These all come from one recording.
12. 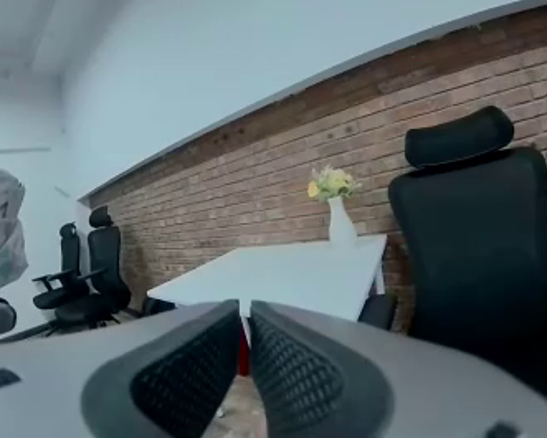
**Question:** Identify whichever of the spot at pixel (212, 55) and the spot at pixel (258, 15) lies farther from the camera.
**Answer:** The spot at pixel (212, 55)

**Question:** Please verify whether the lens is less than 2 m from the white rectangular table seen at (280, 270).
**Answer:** Yes

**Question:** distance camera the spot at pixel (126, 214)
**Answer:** Around 2.14 m

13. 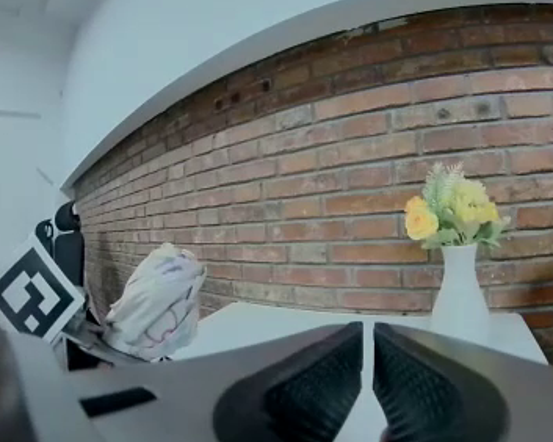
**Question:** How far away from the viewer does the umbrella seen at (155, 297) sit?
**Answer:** Around 0.24 m

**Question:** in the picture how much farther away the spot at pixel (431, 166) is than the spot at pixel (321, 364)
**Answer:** Around 0.33 m

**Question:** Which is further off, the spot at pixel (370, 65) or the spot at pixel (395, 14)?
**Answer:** The spot at pixel (370, 65)

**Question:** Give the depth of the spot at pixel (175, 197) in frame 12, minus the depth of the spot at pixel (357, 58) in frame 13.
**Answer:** 1.20 m

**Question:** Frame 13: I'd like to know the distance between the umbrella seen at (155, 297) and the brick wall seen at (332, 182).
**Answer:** Around 0.43 m

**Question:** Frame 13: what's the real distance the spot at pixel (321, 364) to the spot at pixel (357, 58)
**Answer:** Around 0.61 m

